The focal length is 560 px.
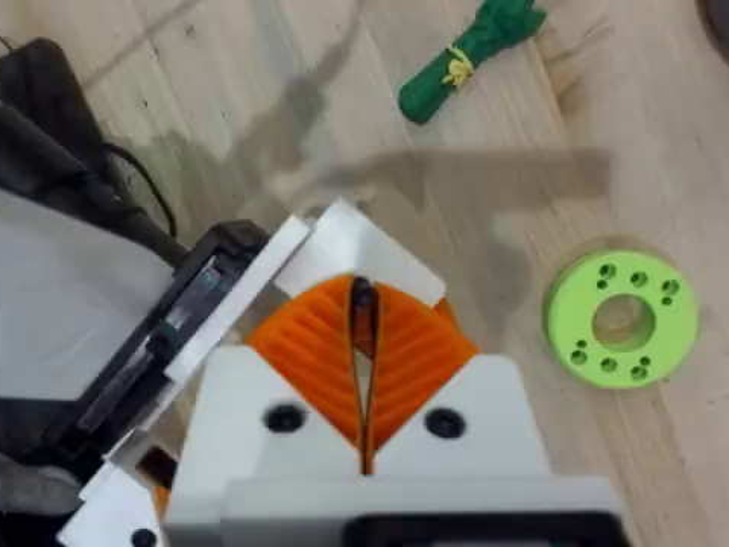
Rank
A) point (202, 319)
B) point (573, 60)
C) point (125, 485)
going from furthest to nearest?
point (573, 60)
point (125, 485)
point (202, 319)

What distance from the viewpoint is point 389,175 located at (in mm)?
367

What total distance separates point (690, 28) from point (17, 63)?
1.399ft

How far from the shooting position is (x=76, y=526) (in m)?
0.21

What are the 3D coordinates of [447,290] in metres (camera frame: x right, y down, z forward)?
(0.056, 0.012, 0.377)

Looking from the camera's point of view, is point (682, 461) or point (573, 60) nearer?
point (573, 60)

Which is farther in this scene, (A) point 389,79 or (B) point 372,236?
(A) point 389,79

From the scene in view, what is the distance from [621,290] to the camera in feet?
1.14

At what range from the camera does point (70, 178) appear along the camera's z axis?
200mm

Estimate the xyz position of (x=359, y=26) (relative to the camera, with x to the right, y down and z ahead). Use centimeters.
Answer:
(-0.3, -15.8, 35.3)

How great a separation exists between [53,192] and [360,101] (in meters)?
0.22

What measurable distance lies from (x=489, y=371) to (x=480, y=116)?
24.6cm

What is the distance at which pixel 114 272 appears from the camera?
17.4 cm

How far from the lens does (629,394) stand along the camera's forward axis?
37.9cm

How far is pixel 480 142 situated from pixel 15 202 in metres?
0.28

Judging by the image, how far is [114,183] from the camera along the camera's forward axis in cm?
37.9

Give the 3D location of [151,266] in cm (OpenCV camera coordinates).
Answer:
(-7.3, -0.2, 18.7)

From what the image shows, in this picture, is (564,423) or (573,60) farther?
(564,423)

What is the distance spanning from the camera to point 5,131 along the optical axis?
0.20m

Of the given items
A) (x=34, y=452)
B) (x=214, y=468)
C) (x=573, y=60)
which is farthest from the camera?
(x=34, y=452)

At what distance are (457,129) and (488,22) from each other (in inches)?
2.56

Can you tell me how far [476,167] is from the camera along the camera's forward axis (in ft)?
1.19

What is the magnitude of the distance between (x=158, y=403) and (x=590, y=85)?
30.6cm
